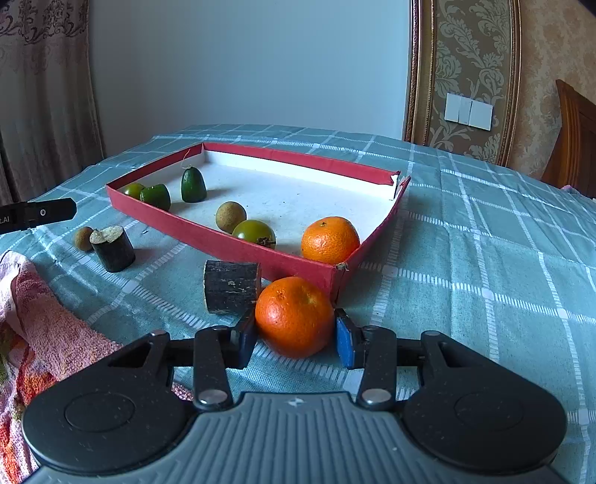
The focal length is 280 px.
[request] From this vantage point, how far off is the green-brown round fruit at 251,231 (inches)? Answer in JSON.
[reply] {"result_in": 8.1}
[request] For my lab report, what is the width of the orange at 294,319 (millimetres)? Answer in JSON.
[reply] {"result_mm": 38}
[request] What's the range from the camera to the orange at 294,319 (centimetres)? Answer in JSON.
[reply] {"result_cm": 11.6}
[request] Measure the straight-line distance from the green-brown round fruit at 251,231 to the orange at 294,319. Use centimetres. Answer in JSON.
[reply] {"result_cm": 10.5}
